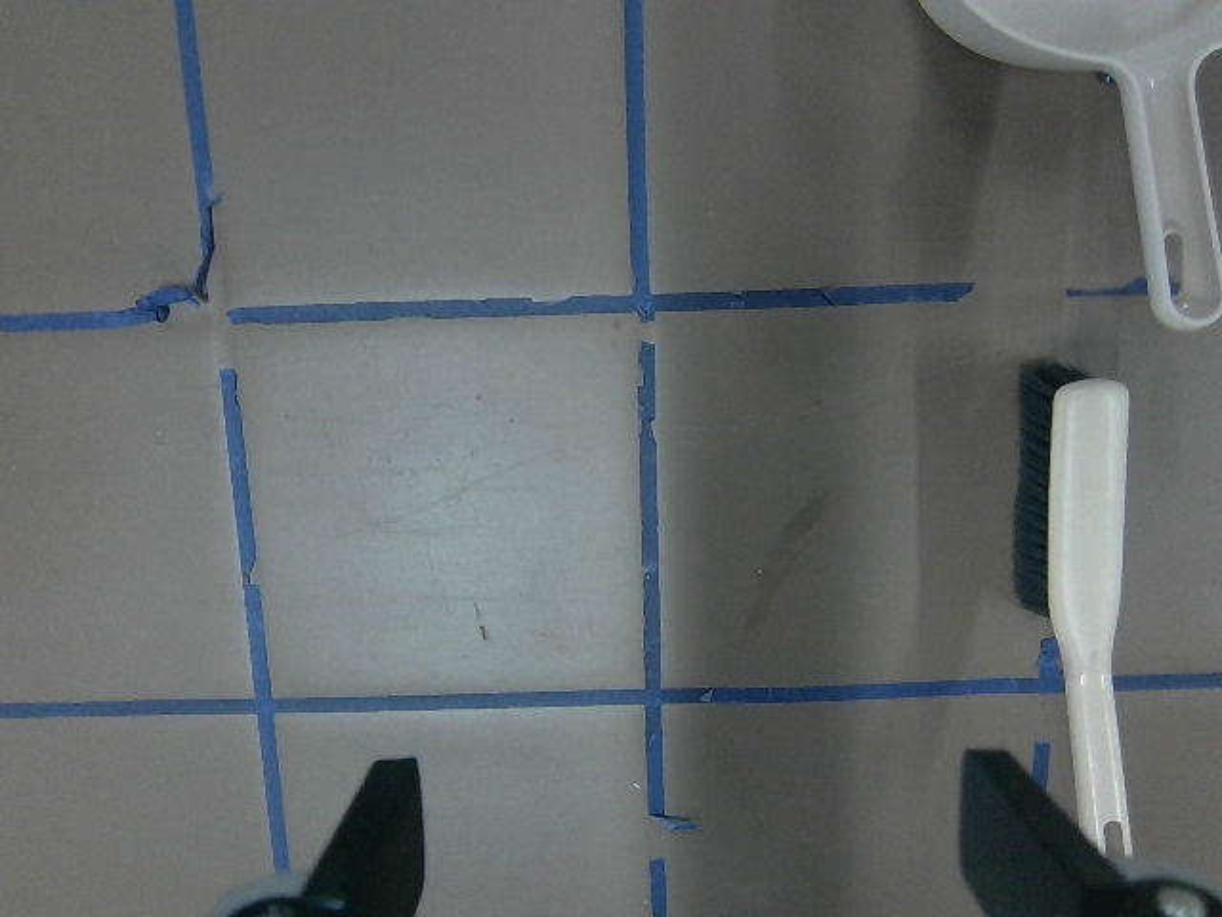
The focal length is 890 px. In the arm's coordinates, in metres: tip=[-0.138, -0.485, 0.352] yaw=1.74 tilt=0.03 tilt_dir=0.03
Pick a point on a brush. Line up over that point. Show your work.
Brush: pixel (1075, 415)
Going straight down, the gripper lands at: (644, 470)
Offset right in the image ≈ 0.219 m
Offset up in the image ≈ 0.034 m
Image right, in the arm's axes = (cos(yaw), sin(yaw)) = (cos(1.74), sin(1.74)) = (-0.168, 0.986)
Image up, in the arm's axes = (-sin(yaw), cos(yaw)) = (-0.986, -0.168)
Move = offset right · image right + offset up · image up = 0.219 · (-0.168, 0.986) + 0.034 · (-0.986, -0.168) = (-0.070, 0.210) m
Goal = tip + move = (-0.138, -0.485) + (-0.070, 0.210) = (-0.208, -0.275) m
Length of the move = √((-0.070)² + 0.210²) = 0.221 m
Lined up to begin with (within 0.02 m)? 0.221 ≥ 0.02, so no
